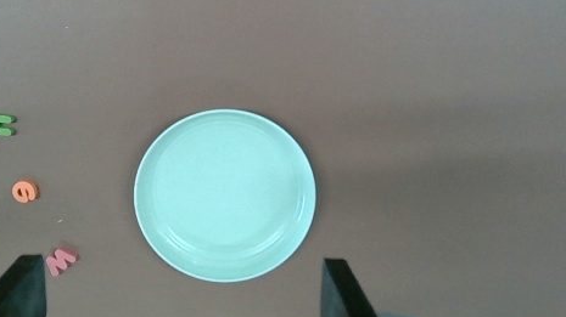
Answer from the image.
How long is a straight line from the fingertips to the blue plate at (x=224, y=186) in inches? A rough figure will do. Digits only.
15
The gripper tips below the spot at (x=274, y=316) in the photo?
no
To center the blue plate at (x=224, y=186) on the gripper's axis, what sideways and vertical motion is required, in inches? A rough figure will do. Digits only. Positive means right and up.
(1, -3)
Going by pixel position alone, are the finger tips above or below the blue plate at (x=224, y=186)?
below
